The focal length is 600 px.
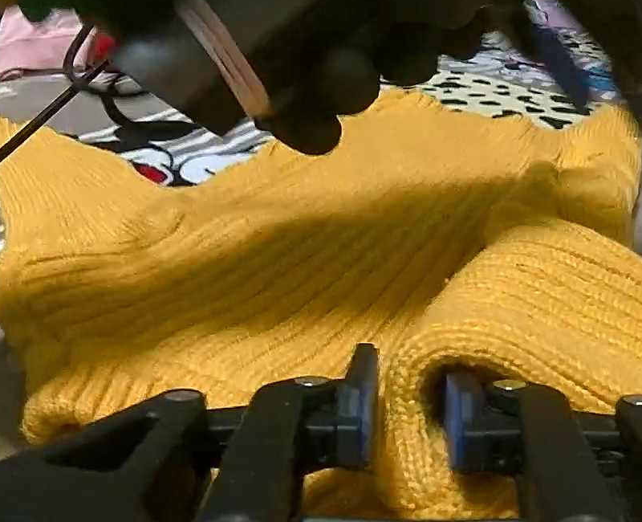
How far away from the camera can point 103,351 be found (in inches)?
7.65

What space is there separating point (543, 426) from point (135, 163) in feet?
1.164

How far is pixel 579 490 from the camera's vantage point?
2.46 inches

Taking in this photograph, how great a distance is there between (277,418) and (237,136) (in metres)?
0.370

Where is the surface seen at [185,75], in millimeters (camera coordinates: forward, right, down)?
(137, -33, -44)

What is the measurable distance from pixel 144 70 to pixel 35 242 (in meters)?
0.145

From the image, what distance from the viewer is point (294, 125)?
15.8cm

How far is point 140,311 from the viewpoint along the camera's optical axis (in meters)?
0.210

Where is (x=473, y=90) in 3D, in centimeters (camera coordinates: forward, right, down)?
(57.0, 15.1, -17.1)

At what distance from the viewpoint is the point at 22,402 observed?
0.189m

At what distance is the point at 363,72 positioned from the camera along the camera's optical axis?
5.76 inches

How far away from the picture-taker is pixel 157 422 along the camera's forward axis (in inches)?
3.36

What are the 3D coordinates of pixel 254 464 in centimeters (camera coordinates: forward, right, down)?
(7.4, -0.9, 2.6)

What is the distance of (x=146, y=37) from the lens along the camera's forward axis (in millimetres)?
134

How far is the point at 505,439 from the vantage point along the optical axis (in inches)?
3.54

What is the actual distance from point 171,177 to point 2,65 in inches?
22.56

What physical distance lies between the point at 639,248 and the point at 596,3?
175 millimetres
